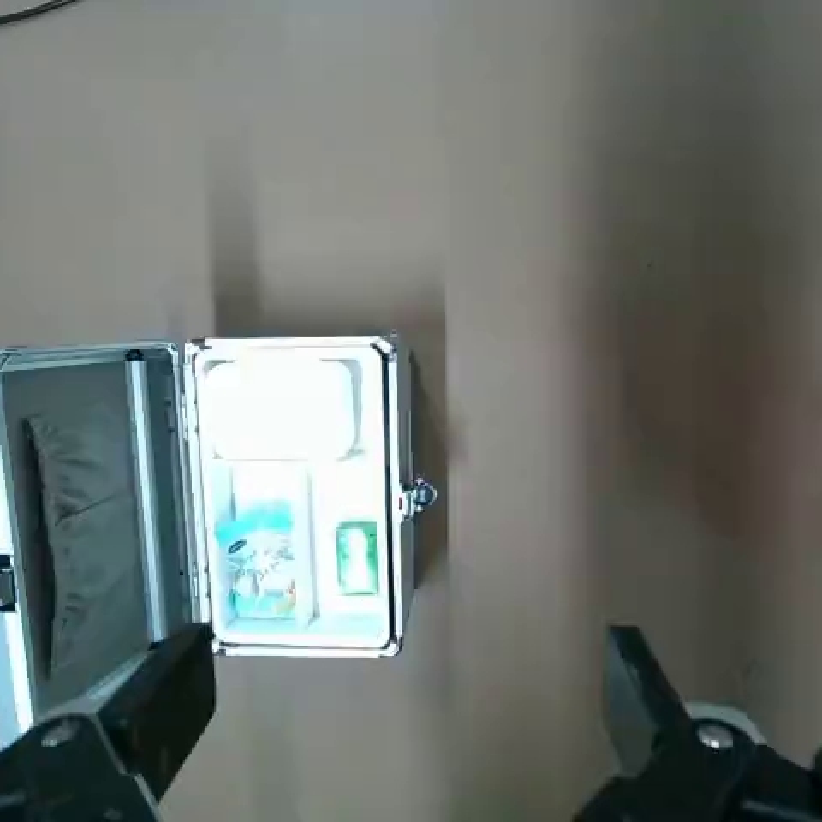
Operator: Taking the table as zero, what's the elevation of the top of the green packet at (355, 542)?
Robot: 100 millimeters
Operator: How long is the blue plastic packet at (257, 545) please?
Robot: 92 millimeters
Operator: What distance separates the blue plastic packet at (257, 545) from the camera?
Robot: 542 millimeters
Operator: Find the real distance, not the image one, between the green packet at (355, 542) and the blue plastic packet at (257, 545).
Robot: 81 millimeters
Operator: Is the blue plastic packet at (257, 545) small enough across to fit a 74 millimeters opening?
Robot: yes
